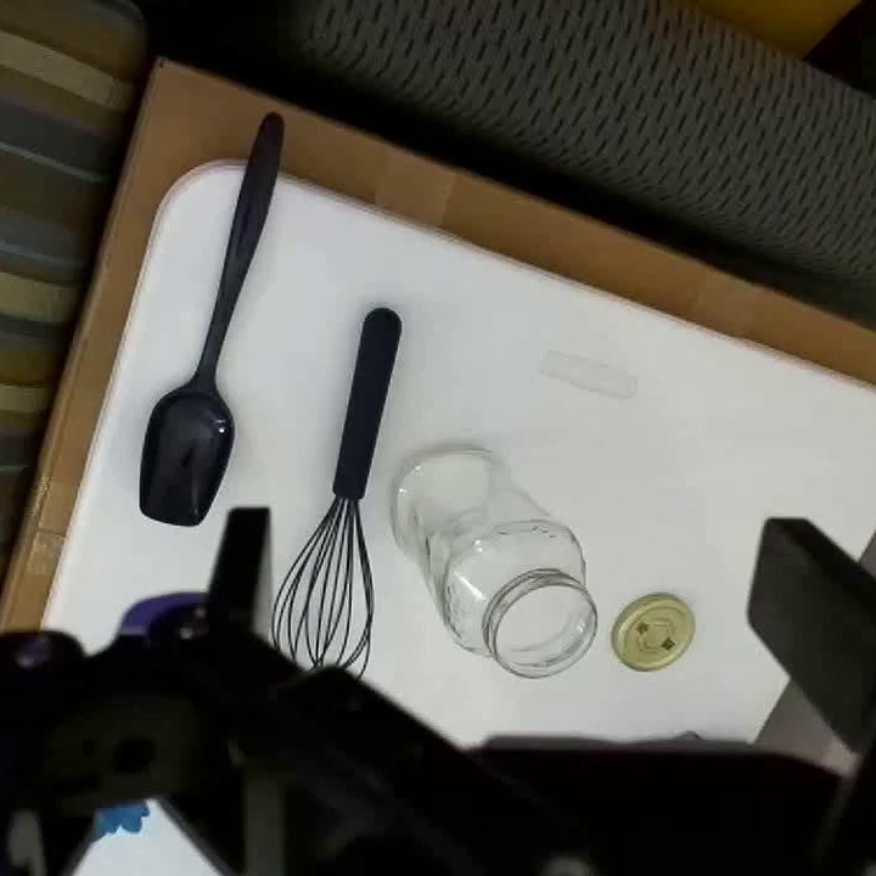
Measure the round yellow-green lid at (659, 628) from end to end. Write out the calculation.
Real size: about 6.5 cm
Endpoints: (616, 650), (690, 613)
Apparent size = sqrt((690 - 616)^2 + (650 - 613)^2) = 83 px
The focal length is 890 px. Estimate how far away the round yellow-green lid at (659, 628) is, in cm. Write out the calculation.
Distance from the camera = focal length * real size / apparent size = 890 * 6.5 / 83 = 69.7 cm
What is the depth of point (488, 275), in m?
0.572
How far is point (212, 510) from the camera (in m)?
0.598
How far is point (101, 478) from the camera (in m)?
0.580
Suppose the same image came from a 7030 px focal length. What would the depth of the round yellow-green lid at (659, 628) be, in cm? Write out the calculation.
Distance from the camera = focal length * real size / apparent size = 7030 * 6.5 / 83 = 550.5 cm
